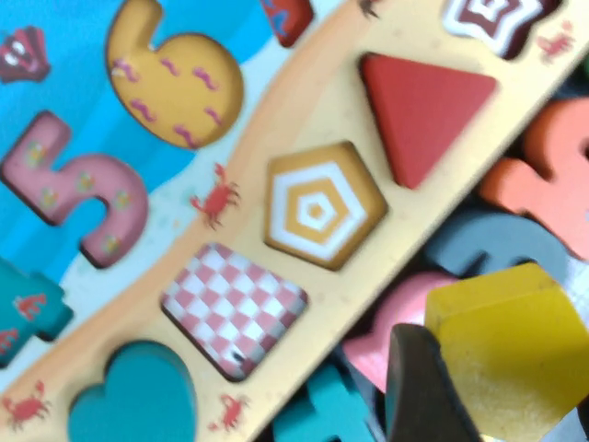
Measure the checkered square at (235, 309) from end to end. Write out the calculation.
True size ≈ 3.5 cm
Edges: (185, 267), (275, 343)
Size in pixels = √((275 - 185)² + (343 - 267)²) = 118 px
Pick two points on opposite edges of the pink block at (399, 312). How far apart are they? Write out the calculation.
True size ≈ 3.6 cm
Edges: (361, 372), (425, 272)
Size in pixels = √((425 - 361)² + (372 - 272)²) = 119 px
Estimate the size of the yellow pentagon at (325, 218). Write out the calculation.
True size ≈ 3.5 cm
Edges: (323, 266), (329, 145)
Size in pixels = √((329 - 323)² + (266 - 145)²) = 121 px
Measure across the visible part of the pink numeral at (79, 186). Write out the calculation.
True size ≈ 2.4 cm
Edges: (47, 222), (107, 156)
Size in pixels = √((107 - 47)² + (222 - 156)²) = 89 px
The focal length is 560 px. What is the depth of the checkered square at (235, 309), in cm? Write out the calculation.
Depth = focal length × true size / size in pixels = 560 × 3.5 / 118 = 16.6 cm
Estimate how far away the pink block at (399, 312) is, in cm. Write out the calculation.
Depth = focal length × true size / size in pixels = 560 × 3.6 / 119 = 16.9 cm
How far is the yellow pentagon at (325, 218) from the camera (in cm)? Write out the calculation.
Depth = focal length × true size / size in pixels = 560 × 3.5 / 121 = 16.2 cm
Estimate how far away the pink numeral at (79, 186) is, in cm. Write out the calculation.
Depth = focal length × true size / size in pixels = 560 × 2.4 / 89 = 15.1 cm
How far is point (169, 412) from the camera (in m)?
0.16
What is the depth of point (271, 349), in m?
0.17
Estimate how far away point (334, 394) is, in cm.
17.0
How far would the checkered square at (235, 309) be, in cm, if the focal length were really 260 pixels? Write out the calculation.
Depth = focal length × true size / size in pixels = 260 × 3.5 / 118 = 7.7 cm
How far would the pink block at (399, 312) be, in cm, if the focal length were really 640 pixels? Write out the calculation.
Depth = focal length × true size / size in pixels = 640 × 3.6 / 119 = 19.4 cm
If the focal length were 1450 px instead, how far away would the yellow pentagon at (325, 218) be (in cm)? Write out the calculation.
Depth = focal length × true size / size in pixels = 1450 × 3.5 / 121 = 41.9 cm
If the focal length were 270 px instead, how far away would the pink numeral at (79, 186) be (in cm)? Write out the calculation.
Depth = focal length × true size / size in pixels = 270 × 2.4 / 89 = 7.3 cm
